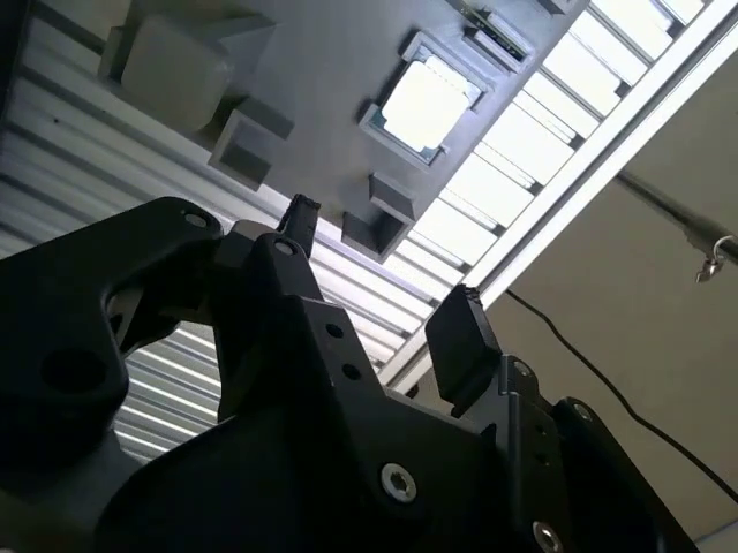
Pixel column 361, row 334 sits 0.392 m from the camera.
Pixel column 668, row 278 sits 1.314 m from the camera.
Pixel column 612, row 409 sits 1.604 m from the camera.
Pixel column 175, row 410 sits 0.439 m from the camera.
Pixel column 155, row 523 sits 0.051 m from the camera.
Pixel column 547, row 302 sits 1.363 m from the camera.
